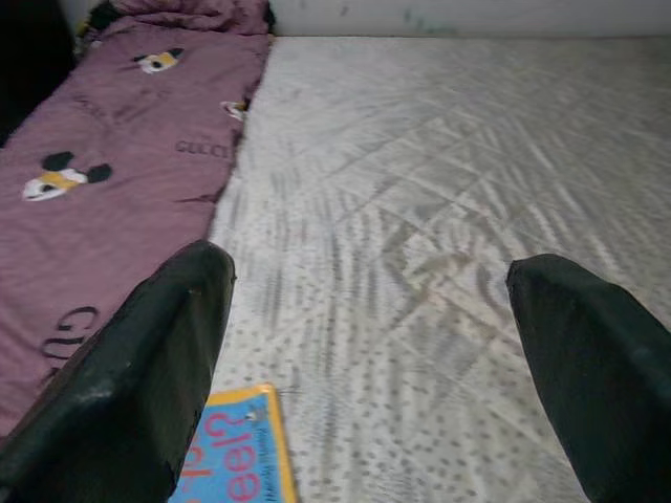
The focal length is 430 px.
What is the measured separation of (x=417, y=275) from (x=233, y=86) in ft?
2.073

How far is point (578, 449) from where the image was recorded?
7.6cm

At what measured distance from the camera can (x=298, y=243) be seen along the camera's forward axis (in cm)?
63.2

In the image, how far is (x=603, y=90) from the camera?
1044mm

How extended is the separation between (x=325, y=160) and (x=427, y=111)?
0.298m

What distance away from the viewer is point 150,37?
3.686ft

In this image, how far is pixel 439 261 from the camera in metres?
0.611

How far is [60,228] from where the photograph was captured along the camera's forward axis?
627 millimetres

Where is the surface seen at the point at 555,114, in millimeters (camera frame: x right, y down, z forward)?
(485, -294, 945)

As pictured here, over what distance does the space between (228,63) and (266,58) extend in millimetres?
136

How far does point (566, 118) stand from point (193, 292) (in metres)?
1.045

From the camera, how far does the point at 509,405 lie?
1.501 feet

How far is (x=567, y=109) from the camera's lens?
3.161ft

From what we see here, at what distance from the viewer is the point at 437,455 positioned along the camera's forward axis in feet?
1.379

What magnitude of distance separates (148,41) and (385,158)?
29.88 inches

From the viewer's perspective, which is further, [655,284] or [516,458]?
[655,284]

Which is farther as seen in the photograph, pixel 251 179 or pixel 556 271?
pixel 251 179

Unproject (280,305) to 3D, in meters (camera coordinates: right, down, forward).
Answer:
(-0.073, 0.076, 0.551)

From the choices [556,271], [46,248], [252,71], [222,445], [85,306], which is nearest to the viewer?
[556,271]

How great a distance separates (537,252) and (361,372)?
332 millimetres

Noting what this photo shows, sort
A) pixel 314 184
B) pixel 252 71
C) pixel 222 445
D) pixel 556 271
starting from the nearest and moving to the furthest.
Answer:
pixel 556 271, pixel 222 445, pixel 314 184, pixel 252 71

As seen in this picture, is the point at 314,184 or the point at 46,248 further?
the point at 314,184

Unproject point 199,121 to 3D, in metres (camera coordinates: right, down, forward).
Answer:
(-0.270, -0.247, 0.835)
